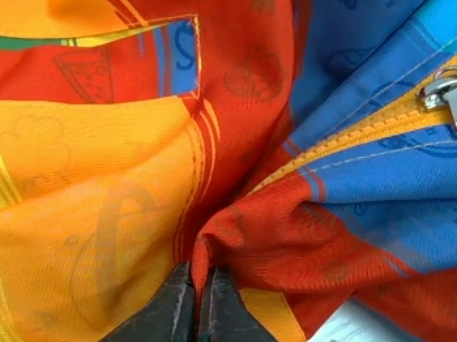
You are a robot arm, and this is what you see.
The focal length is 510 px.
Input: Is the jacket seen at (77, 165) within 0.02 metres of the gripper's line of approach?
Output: no
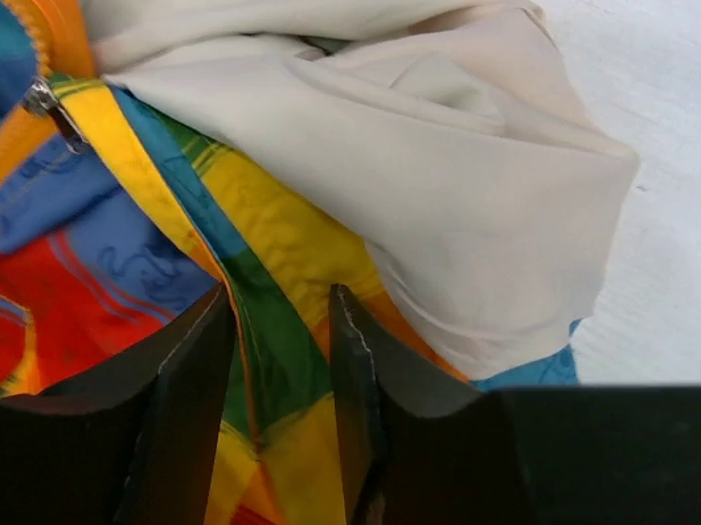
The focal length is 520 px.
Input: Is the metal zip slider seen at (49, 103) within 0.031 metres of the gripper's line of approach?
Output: no
